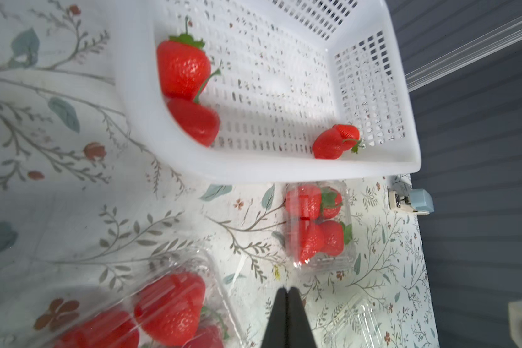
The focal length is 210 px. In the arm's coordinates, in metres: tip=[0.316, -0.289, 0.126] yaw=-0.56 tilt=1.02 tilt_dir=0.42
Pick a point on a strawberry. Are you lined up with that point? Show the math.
Strawberry: at (168, 307)
Going straight down, the gripper lands at: (207, 280)
Offset right in the picture: about -0.026 m
Offset up in the picture: about -0.011 m
Picture right, in the arm's axes = (cos(yaw), sin(yaw)) = (cos(-0.56), sin(-0.56)) = (0.847, -0.531)
Picture up, in the arm's axes = (-sin(yaw), cos(yaw)) = (0.531, 0.847)
Move = offset right * picture right + offset up * picture up = -0.026 * (0.847, -0.531) + (-0.011) * (0.531, 0.847) = (-0.028, 0.004) m
Target = tip + move = (0.316, -0.289) + (-0.028, 0.004) = (0.288, -0.285) m
Length of the move = sqrt((-0.028)^2 + 0.004^2) = 0.028 m
Lined up (within 0.02 m)? 0.028 >= 0.02, so no
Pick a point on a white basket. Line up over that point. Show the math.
White basket: at (304, 48)
Going straight down, the gripper lands at: (207, 280)
Offset right in the picture: about 0.123 m
Offset up in the picture: about 0.303 m
Picture right, in the arm's axes = (cos(yaw), sin(yaw)) = (cos(-0.56), sin(-0.56)) = (0.847, -0.531)
Picture up, in the arm's axes = (-sin(yaw), cos(yaw)) = (0.531, 0.847)
Move = offset right * picture right + offset up * picture up = 0.123 * (0.847, -0.531) + 0.303 * (0.531, 0.847) = (0.265, 0.191) m
Target = tip + move = (0.316, -0.289) + (0.265, 0.191) = (0.581, -0.098) m
Length of the move = sqrt(0.265^2 + 0.191^2) = 0.327 m
Lined up to begin with (within 0.02 m)? 0.327 >= 0.02, so no
